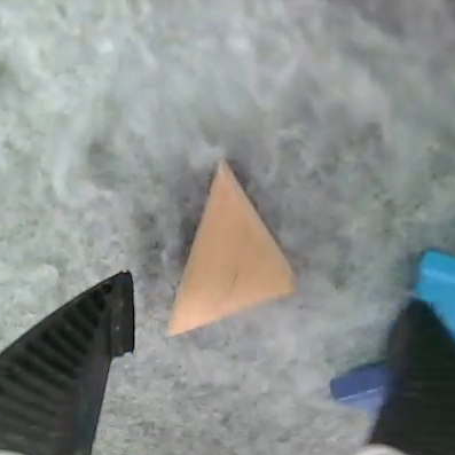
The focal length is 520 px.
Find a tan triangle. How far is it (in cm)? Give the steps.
Pixel: (237, 267)
Endpoints: (192, 246), (294, 278)
Size in pixels = √((294 - 192)² + (278 - 246)²) = 107 px
Actual size ≈ 2.5 cm
Distance from the camera = focal length × actual size / size in pixels = 520 × 2.5 / 107 = 12.1 cm
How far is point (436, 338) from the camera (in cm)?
10.4
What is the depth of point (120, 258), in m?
0.125
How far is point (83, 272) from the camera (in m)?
0.128
